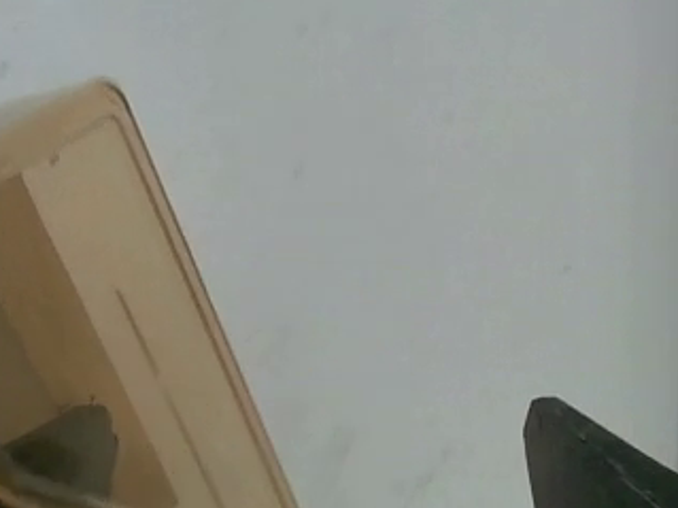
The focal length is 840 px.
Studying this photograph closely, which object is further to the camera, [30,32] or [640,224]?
[640,224]

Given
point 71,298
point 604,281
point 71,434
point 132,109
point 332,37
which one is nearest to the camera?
point 71,434

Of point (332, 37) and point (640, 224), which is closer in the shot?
point (332, 37)

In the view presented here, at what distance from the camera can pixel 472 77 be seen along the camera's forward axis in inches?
13.51

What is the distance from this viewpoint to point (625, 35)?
46.0 centimetres

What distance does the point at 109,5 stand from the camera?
8.33 inches

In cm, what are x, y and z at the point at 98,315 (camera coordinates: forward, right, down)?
(20.2, -5.8, 1.5)

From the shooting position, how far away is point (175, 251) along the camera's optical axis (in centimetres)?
22.8

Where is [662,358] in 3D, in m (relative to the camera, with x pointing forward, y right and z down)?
(0.536, 0.209, 0.067)

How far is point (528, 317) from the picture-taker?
0.39m

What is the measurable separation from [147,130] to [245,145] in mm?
35

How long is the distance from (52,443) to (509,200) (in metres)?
0.28

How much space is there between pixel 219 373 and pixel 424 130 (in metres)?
0.13

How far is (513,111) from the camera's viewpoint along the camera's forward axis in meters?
0.37

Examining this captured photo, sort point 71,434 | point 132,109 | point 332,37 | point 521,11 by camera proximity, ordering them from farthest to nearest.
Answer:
point 521,11
point 332,37
point 132,109
point 71,434

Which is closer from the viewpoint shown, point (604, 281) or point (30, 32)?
point (30, 32)

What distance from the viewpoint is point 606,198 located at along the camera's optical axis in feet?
1.48

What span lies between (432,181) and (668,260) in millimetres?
274

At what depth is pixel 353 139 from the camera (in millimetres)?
287

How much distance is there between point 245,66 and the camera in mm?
248

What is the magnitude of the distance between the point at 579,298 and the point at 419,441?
0.15 meters

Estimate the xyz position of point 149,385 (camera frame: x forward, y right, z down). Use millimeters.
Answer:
(215, -49, 34)

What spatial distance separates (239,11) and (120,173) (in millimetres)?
64
